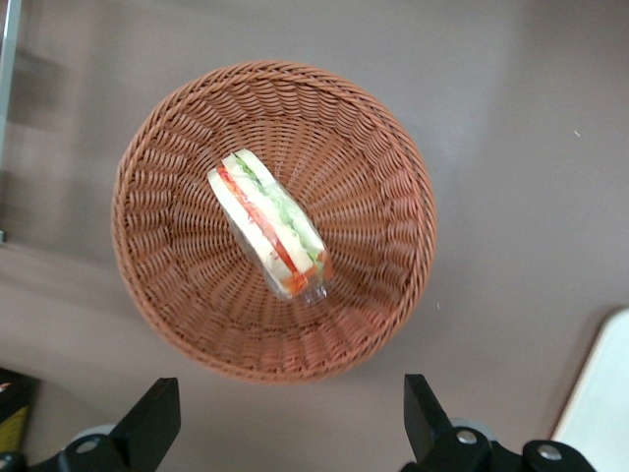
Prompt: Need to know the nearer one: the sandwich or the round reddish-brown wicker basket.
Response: sandwich

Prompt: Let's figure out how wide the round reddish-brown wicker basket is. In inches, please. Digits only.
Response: 11.4

